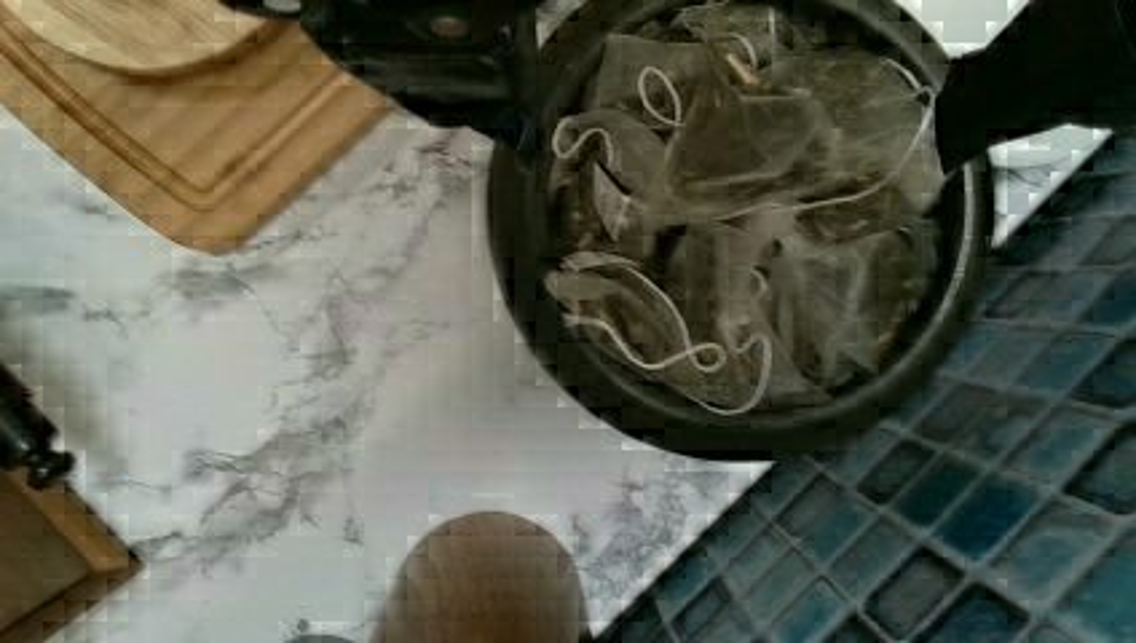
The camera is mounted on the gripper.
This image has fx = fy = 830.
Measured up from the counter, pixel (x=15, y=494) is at 2.6 centimetres.
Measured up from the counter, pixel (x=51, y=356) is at 0.0 centimetres.
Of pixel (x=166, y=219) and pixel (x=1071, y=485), pixel (x=166, y=219) is lower.
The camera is 38.8 centimetres above the counter.
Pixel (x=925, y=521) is 10.5 centimetres above the counter.
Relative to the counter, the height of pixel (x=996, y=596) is 15.9 centimetres.
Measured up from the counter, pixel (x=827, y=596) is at 9.7 centimetres.
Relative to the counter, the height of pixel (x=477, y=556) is 4.9 centimetres.
